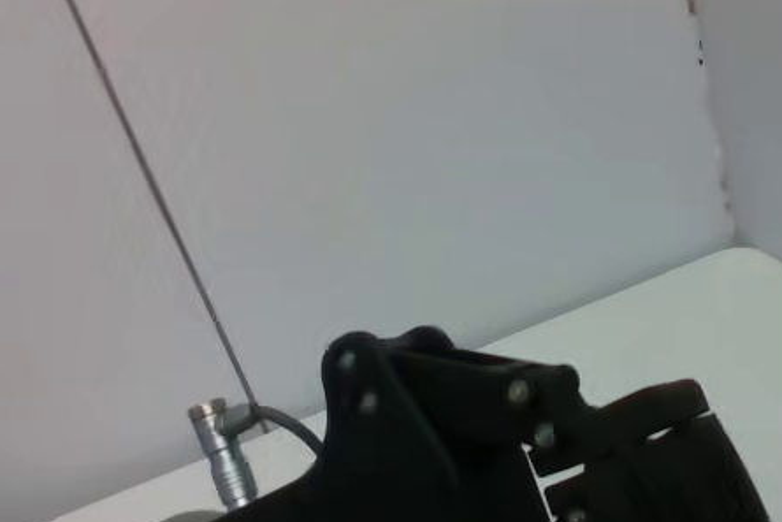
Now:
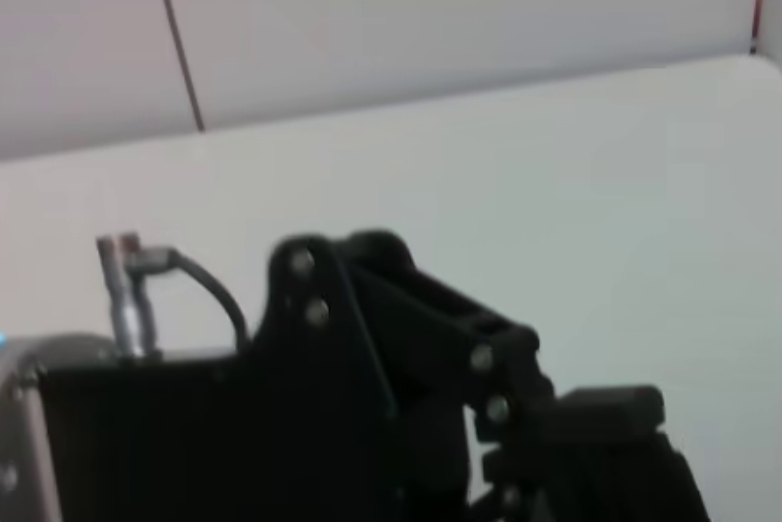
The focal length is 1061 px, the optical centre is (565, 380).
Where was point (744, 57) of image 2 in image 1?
[729, 250]
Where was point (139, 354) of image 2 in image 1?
[243, 503]
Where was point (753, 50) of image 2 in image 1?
[736, 245]
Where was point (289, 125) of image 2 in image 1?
hidden
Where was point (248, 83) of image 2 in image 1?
[295, 386]
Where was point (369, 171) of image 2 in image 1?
hidden
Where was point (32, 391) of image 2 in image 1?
out of view
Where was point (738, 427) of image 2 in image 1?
out of view
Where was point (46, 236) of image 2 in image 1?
out of view
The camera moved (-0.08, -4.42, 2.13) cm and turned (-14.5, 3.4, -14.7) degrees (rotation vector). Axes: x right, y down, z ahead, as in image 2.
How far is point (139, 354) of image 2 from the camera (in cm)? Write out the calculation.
In image 1: (243, 503)
Lens distortion: small
Without the rotation = (243, 503) rotated by (14.5, -3.4, 14.7) degrees = (182, 138)
Parallax in y = 138 - 354 = -216 px
Pixels from centre = 138 - 380 = -242 px
Depth = (focal length * move down - pixels from centre * move ahead) / parallax = (1061 * (-4.42) - (-242) * 2.13) / (-216) = (-4689.62 - (-515.46)) / (-216) = -4174.16 / (-216) = 19.3 cm
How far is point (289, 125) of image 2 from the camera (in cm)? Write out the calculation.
In image 1: hidden, so can't triangulate
Depth ≈ 72.4 cm
